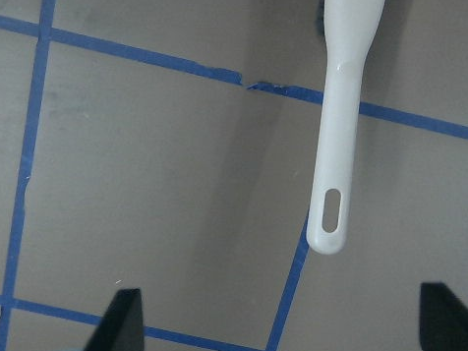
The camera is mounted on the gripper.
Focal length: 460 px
At which pixel can you see the brush handle, and how far away, in millimetres?
[345, 90], 285 mm

